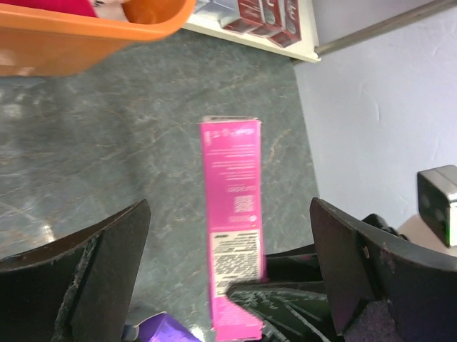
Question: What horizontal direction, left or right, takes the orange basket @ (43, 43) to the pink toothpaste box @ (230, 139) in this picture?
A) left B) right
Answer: B

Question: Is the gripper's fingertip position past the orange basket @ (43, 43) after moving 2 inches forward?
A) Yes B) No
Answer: B

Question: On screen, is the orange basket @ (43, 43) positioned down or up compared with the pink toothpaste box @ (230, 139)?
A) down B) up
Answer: B

